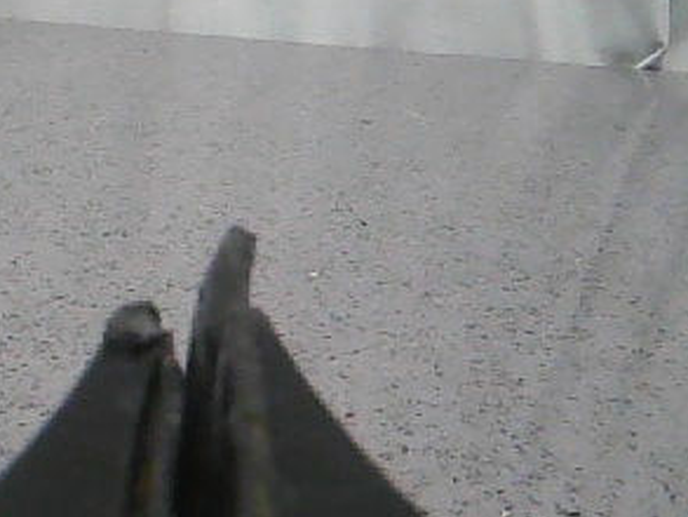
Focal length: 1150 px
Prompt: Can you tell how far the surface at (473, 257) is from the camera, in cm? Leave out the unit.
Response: 45.9

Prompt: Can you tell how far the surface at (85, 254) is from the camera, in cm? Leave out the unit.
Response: 41.6

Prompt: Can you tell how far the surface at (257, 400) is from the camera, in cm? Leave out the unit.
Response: 9.4

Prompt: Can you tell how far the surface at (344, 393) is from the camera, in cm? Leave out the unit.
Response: 34.8

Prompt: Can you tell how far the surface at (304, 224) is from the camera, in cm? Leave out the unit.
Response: 47.2

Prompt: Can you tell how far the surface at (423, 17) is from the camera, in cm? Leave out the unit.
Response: 78.9

